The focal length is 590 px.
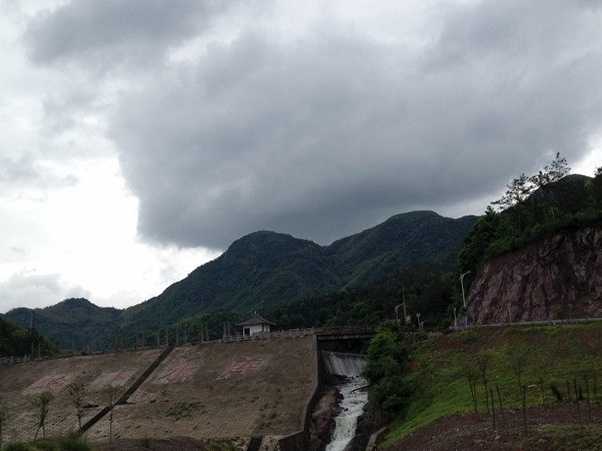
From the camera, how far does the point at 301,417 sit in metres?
45.0

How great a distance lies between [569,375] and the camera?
34460mm

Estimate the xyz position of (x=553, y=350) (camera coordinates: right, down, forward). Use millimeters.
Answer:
(17248, 8558, 39972)

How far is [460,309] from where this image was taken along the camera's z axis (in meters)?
71.5

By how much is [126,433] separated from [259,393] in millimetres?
11015

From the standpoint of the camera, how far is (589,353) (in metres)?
38.2

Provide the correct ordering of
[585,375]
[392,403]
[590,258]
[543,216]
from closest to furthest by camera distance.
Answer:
1. [585,375]
2. [392,403]
3. [590,258]
4. [543,216]

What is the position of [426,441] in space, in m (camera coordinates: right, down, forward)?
(5.55, 9.54, 26.14)

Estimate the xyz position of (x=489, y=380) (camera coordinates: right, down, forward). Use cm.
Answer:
(1186, 973, 3706)

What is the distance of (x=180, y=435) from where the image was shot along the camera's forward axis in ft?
148

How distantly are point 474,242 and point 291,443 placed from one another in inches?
1558

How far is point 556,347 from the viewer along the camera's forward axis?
132ft

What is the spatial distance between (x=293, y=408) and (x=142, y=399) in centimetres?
1653

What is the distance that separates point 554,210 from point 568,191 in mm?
4608

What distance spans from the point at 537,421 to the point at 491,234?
162ft

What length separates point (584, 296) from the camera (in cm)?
5552

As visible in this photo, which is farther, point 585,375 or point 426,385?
point 426,385

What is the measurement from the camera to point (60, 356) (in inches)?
2958

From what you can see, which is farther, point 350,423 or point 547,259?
point 547,259

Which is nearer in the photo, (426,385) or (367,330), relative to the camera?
(426,385)

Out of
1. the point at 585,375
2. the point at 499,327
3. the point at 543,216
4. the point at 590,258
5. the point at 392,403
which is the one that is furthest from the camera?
the point at 543,216

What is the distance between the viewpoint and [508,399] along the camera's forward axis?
31.8 m

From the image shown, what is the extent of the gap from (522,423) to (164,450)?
65.1 feet
